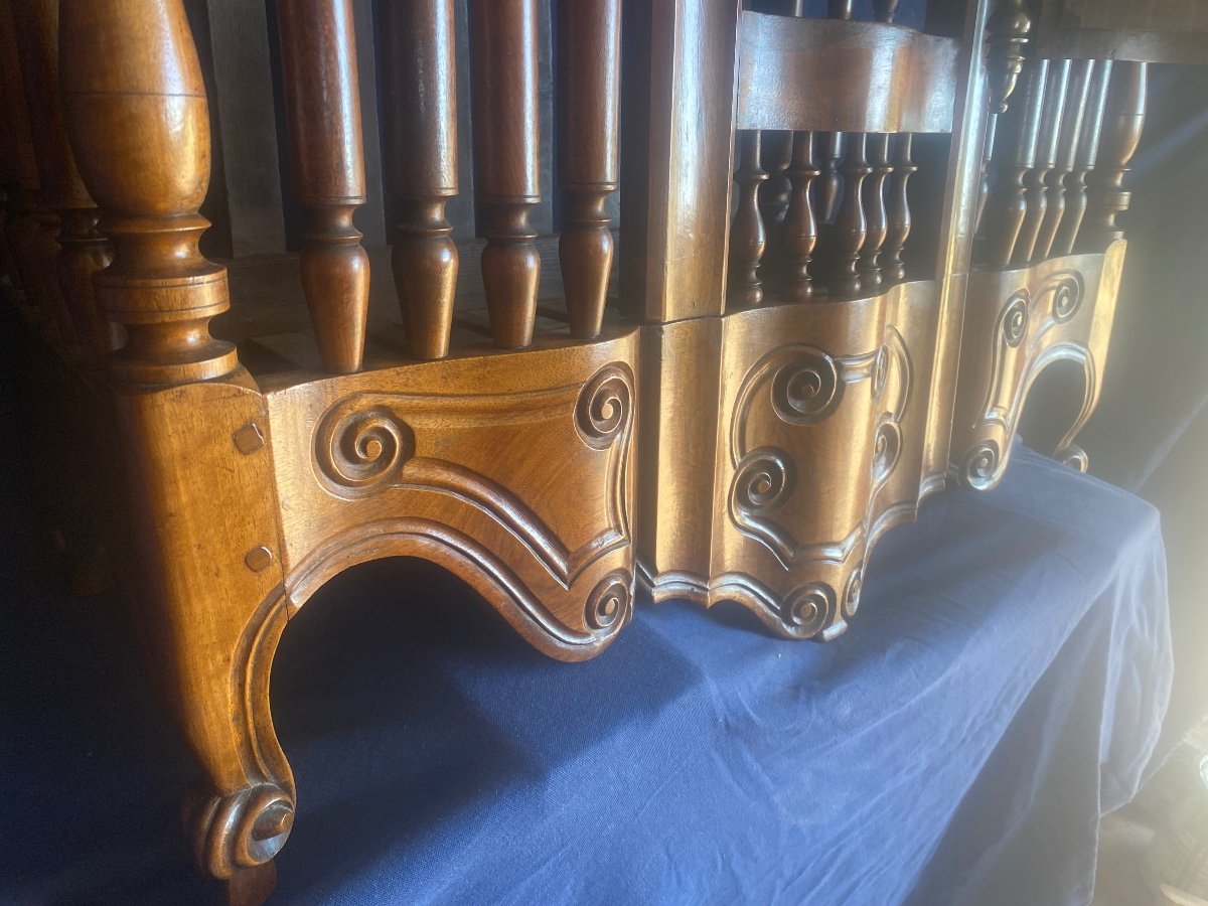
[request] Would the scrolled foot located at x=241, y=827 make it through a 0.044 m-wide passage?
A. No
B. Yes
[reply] A
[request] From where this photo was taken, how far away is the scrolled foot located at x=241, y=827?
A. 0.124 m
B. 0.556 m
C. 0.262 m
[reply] B
